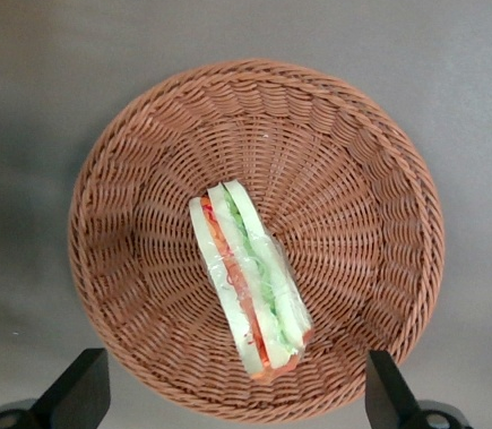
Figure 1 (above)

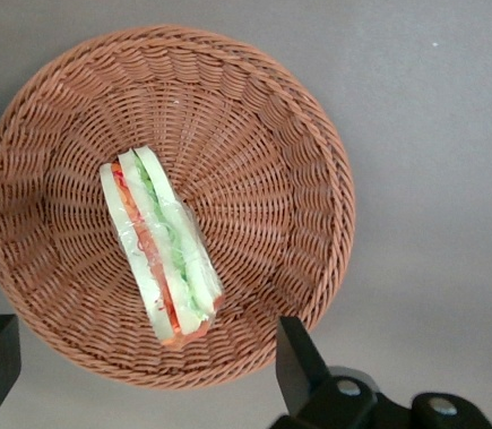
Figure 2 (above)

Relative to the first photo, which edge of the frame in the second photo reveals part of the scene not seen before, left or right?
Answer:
right
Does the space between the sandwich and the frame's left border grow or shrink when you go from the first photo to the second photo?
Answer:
shrink
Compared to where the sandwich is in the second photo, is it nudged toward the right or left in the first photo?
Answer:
right
